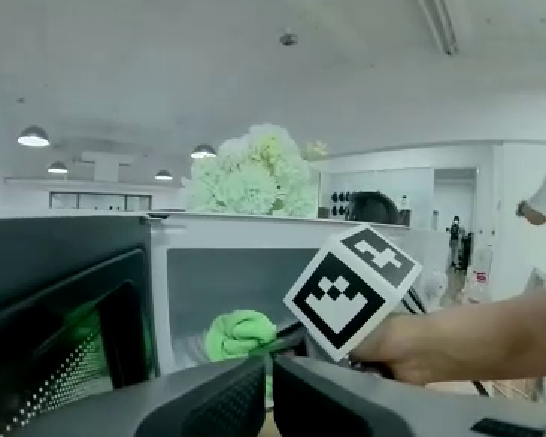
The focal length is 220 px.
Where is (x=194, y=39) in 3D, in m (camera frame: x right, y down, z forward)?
(-1.043, -2.499, 2.613)

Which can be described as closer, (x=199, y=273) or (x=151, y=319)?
(x=151, y=319)

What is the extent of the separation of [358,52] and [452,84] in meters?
1.37

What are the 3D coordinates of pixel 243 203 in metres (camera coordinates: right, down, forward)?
(-0.032, -0.017, 0.250)

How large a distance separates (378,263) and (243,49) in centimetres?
372.5

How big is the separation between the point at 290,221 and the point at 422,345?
0.16 meters

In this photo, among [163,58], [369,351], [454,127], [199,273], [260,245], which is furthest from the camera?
[163,58]

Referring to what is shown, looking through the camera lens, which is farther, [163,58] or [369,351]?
[163,58]

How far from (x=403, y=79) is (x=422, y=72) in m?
0.29

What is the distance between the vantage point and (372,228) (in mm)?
189

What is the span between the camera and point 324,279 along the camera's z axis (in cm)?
15.4

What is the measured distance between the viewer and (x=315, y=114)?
3.65 metres

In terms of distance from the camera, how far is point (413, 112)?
2.69m

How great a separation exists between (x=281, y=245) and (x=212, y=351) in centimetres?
16.1

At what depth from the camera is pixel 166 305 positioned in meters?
0.18

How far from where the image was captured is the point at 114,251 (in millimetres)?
98

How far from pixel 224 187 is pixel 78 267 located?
7.62 inches

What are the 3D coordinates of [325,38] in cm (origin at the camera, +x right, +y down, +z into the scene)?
(72.9, -248.7, 265.8)

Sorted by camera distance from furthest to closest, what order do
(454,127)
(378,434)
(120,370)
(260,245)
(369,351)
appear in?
1. (454,127)
2. (260,245)
3. (369,351)
4. (120,370)
5. (378,434)

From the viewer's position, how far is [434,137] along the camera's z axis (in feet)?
8.36

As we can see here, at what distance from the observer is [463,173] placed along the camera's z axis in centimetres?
342.9

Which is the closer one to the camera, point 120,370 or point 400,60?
point 120,370

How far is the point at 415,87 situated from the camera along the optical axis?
2624mm
